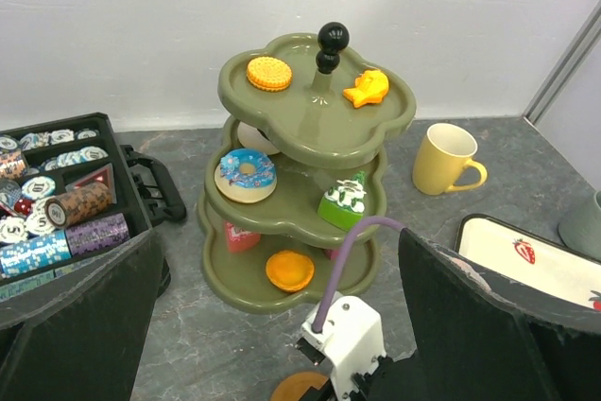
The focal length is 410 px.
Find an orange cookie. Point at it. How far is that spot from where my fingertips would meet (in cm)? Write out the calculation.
Where the fingertips would meet: at (278, 241), depth ≈ 14.9 cm
Orange cookie: at (267, 69), depth ≈ 42.3 cm
Ahead = object depth − fingertip depth = 42.3 − 14.9 = 27.4 cm
Right of the fingertips ≈ -1.5 cm
Down from the fingertips ≈ -14.3 cm
Straight-line distance = √(ahead² + right² + down²) = √(27.4² + (-1.5)² + (-14.3)²) = 30.9 cm
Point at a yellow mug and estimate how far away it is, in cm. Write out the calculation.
Location: (449, 148)
Edge pixels: (442, 123), (452, 191)
Apparent size = √((452 − 442)² + (191 − 123)²) = 69 px
Physical size ≈ 11.2 cm
Distance from the camera = focal length × physical size / apparent size = 410 × 11.2 / 69 = 66.6 cm
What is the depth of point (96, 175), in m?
0.564
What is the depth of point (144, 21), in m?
0.612
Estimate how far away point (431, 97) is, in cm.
84.4
